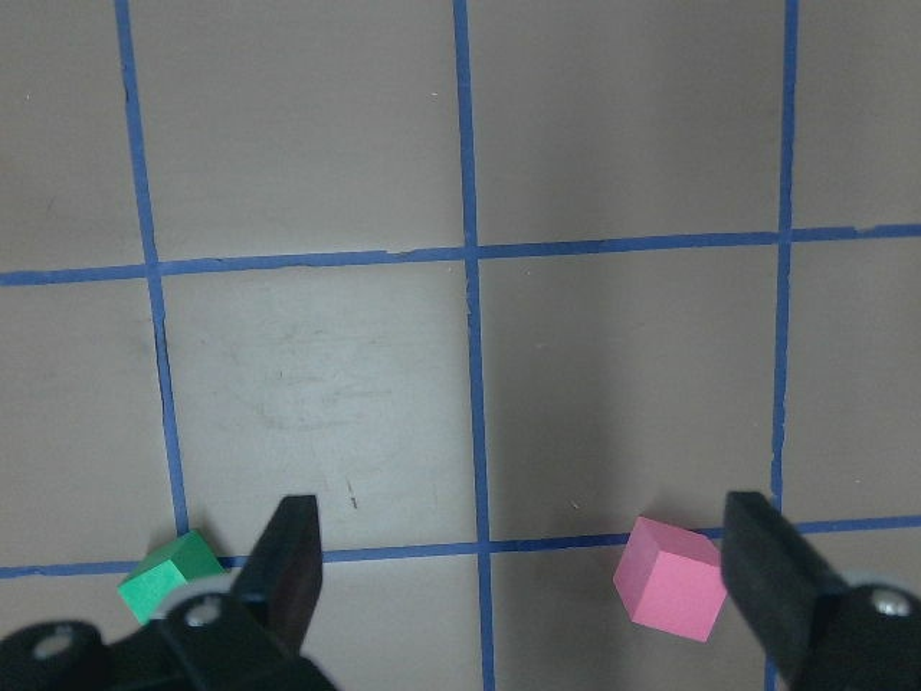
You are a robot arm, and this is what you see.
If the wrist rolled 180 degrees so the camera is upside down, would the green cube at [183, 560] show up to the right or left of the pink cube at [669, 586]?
right
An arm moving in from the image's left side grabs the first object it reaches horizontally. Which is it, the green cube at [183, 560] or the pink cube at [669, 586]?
the green cube
